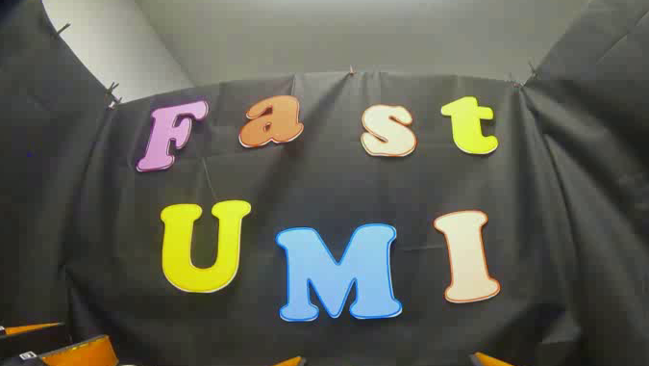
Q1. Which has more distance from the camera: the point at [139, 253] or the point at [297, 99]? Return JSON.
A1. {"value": "point at [297, 99]"}

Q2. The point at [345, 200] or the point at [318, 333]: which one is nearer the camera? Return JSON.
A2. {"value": "point at [318, 333]"}

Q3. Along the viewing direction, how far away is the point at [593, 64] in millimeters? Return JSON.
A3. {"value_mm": 592}

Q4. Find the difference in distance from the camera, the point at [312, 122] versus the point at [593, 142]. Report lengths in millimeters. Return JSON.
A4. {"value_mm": 453}

